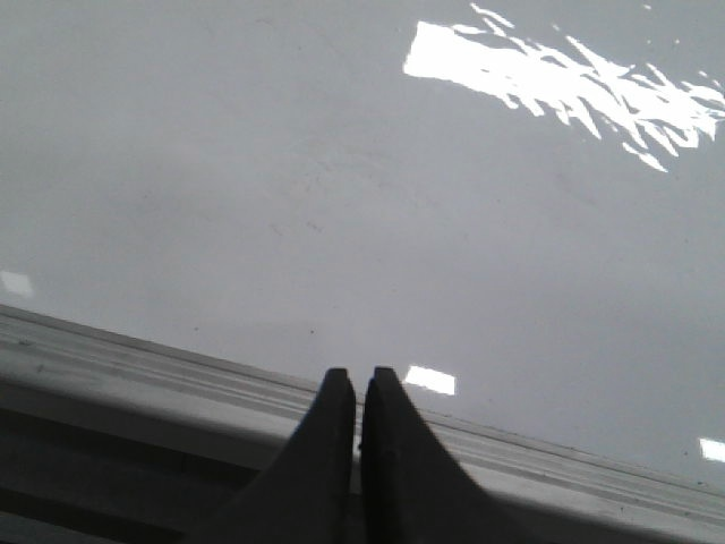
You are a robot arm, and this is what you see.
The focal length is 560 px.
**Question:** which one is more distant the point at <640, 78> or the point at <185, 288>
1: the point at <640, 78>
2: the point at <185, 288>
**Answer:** 1

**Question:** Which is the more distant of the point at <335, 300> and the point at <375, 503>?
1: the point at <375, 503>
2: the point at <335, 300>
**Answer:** 2

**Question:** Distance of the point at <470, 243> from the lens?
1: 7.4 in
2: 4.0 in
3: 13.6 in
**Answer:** 1

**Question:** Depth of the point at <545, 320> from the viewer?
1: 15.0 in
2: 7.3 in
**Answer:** 2

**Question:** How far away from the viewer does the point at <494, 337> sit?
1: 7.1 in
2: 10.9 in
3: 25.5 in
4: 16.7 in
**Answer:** 1

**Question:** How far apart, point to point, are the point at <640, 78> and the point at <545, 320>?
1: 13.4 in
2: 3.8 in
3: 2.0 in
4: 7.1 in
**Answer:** 2

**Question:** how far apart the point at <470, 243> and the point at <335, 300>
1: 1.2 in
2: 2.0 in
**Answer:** 2

